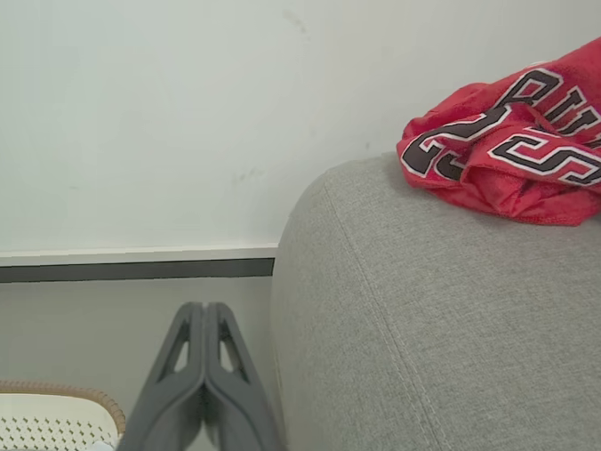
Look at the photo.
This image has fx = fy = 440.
Question: How much more distant than the surface at (576, 249) is the surface at (299, 189)?
Answer: 0.447 m.

Question: Depth comparison between the surface at (207, 154) and the surface at (502, 226): which is farther?
Answer: The surface at (207, 154).

Question: What is the depth value of the surface at (128, 146)?
Answer: 0.661 m.

Question: i need the depth for the surface at (141, 353)
Answer: 0.634 m.

Question: please estimate depth for the surface at (329, 26)
Answer: 0.627 m.

Question: How far is the surface at (299, 189) to the surface at (329, 26)?
Answer: 0.237 m.

Question: I need the actual distance from the surface at (141, 353) to the surface at (502, 226), not the on-screen one.
Answer: 0.525 m.

Question: What's the length of the vector from the surface at (207, 154) to the surface at (576, 249)?
Answer: 0.515 m.

